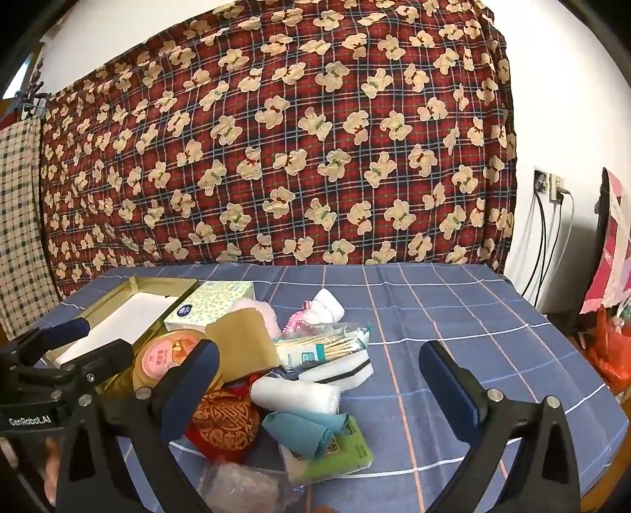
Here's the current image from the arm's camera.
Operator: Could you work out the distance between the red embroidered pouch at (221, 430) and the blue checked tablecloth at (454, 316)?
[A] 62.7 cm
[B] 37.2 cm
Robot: B
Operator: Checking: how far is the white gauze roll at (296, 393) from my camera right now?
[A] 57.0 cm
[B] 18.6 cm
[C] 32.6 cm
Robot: B
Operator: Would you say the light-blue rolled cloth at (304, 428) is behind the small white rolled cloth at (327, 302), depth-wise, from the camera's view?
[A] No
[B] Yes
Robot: A
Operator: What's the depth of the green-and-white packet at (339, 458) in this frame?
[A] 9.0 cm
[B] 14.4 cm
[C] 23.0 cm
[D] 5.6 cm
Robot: B
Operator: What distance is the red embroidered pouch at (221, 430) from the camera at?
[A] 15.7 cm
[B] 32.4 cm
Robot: A
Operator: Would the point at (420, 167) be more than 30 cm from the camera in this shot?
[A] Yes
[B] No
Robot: A
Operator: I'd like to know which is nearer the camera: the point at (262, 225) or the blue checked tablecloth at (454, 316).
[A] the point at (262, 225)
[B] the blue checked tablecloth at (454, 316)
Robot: B
